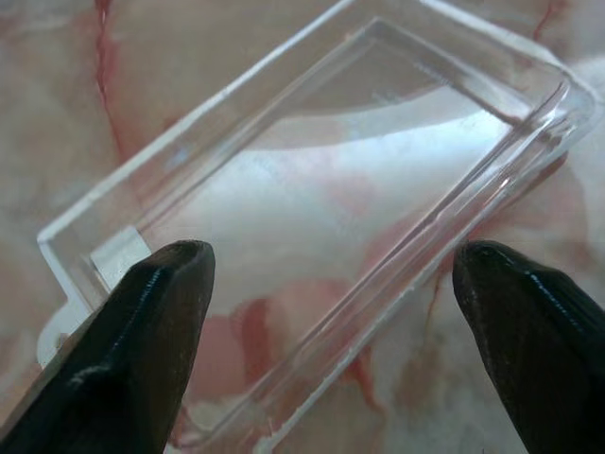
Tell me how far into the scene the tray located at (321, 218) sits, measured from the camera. 13.5 centimetres
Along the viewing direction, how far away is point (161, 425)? 6.6 centimetres
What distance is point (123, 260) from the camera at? 14.1 centimetres
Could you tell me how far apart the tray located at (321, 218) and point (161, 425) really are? 8.5 centimetres
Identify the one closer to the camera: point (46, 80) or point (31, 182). point (31, 182)
